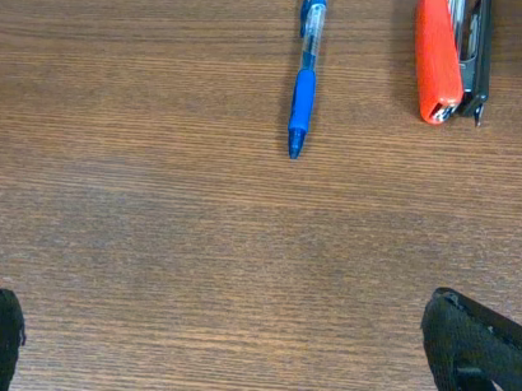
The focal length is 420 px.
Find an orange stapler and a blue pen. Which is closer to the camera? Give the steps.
Orange stapler: at (451, 68), depth ≈ 22.4 cm
Blue pen: at (312, 9), depth ≈ 26.8 cm
Comparison: 22.4 < 26.8
Closer to the camera: orange stapler
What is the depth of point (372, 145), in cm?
22.9
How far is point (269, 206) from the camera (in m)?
0.216
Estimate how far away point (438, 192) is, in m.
0.214
